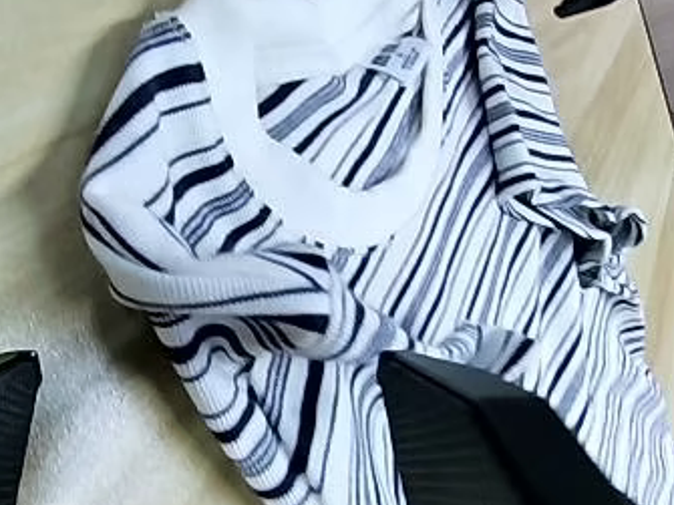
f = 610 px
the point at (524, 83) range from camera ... 278 millimeters
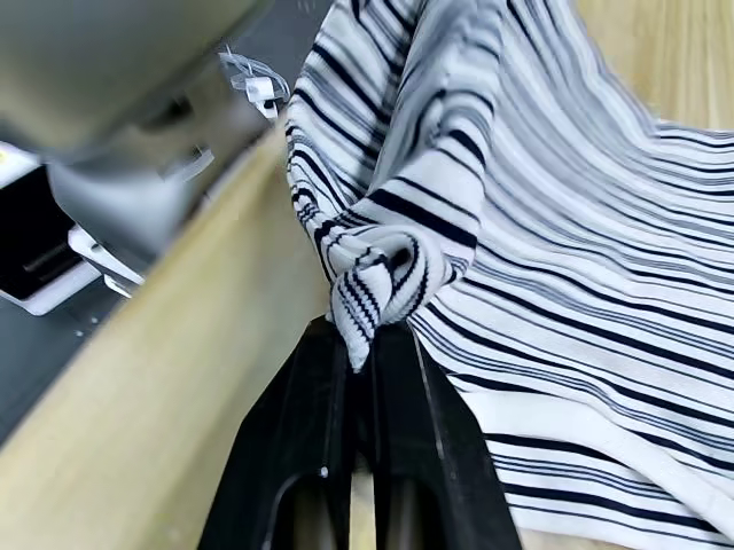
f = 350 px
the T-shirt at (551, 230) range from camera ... 167 millimeters
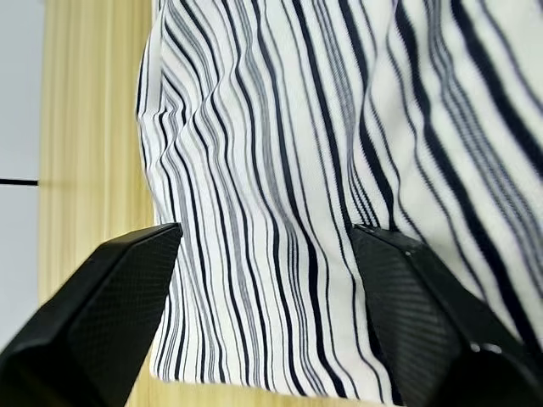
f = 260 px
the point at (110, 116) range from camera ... 275 millimeters
